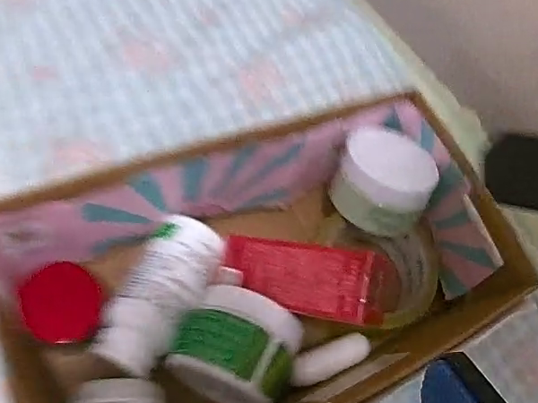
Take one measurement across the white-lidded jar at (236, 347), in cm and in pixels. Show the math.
Actual size ~ 6.8 cm
Endpoints: (180, 324), (290, 370)
Size in pixels = sqrt((290 - 180)**2 + (370 - 324)**2) = 119 px
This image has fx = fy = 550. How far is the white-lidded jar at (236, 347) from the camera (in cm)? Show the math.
Depth = focal length * actual size / size in pixels = 550 * 6.8 / 119 = 31.4 cm
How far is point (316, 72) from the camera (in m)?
0.479
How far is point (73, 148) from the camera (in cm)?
41.4
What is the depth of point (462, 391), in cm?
9.2
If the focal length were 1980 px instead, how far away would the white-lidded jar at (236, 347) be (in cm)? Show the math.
Depth = focal length * actual size / size in pixels = 1980 * 6.8 / 119 = 113.1 cm
